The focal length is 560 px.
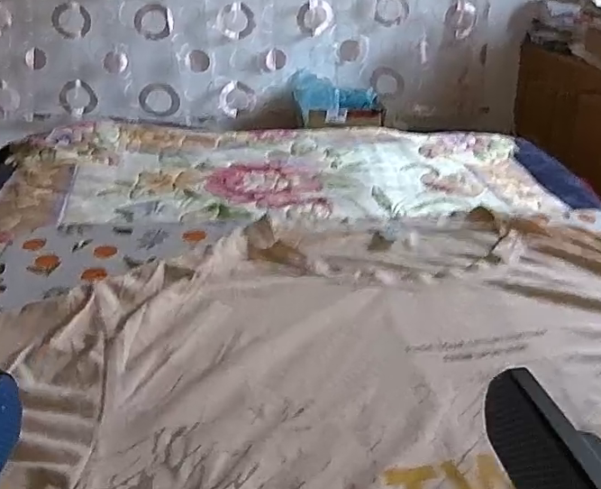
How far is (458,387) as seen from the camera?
305 millimetres

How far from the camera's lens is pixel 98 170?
47.13 inches

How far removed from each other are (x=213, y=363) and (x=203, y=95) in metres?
1.900

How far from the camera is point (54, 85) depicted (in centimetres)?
192.7

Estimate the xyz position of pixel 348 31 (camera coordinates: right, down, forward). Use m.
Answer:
(0.196, -0.825, 2.055)

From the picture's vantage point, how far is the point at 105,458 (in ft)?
0.770

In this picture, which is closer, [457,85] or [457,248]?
[457,248]

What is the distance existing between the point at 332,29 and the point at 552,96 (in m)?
0.925

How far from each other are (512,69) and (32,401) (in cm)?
237.3

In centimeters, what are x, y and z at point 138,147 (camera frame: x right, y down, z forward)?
(-40.6, -24.3, 134.3)

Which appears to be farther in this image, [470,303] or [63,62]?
[63,62]

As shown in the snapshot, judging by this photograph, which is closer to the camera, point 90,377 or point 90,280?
point 90,377

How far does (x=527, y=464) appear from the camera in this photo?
0.288 feet

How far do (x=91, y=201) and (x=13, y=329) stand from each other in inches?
31.04

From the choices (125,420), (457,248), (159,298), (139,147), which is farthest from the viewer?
(139,147)

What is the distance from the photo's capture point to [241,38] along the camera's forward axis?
1.995m

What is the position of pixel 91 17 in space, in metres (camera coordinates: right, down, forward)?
(-0.765, -0.841, 1.840)

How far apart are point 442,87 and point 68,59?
1503mm

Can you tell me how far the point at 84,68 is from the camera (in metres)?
1.924

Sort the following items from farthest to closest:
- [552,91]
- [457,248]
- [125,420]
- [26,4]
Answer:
[552,91] > [26,4] > [457,248] > [125,420]

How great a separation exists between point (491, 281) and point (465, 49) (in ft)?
6.539

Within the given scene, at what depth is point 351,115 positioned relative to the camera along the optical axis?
2005 millimetres

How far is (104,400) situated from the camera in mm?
270
